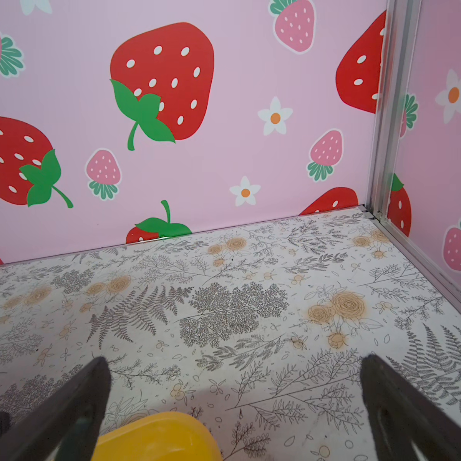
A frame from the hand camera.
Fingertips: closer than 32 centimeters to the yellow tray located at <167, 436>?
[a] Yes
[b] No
[a] Yes
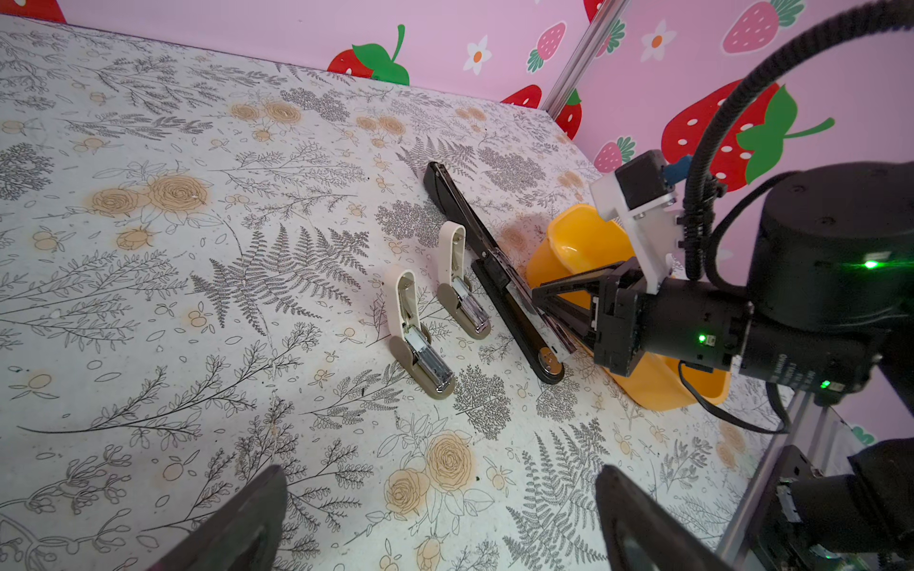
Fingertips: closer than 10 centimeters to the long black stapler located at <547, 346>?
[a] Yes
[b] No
[b] No
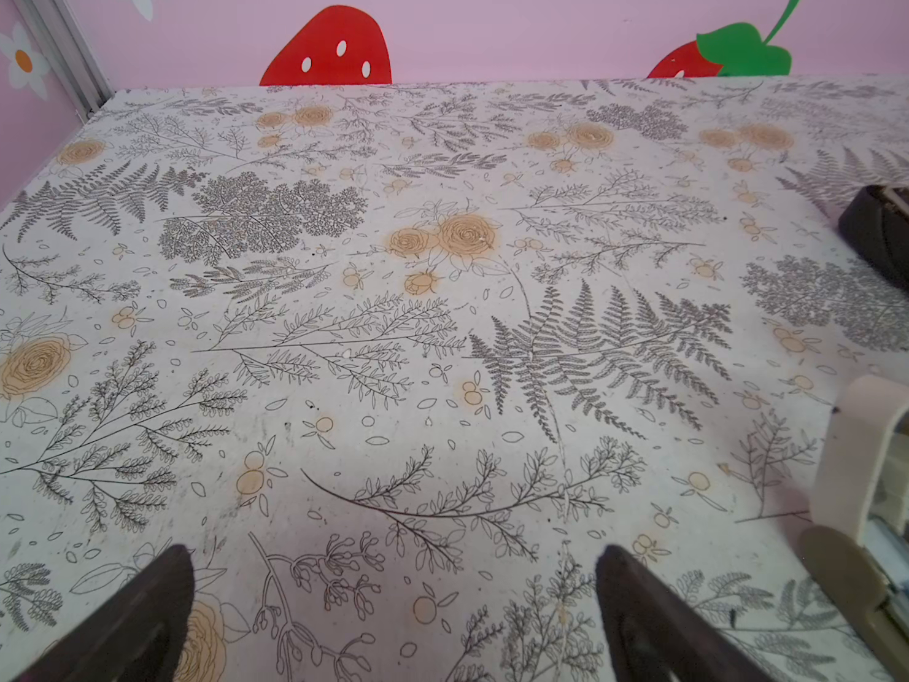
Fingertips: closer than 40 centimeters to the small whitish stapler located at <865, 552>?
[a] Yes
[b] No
[a] Yes
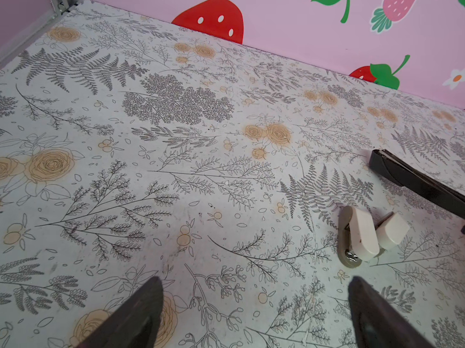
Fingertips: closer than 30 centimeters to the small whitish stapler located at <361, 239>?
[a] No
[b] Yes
[b] Yes
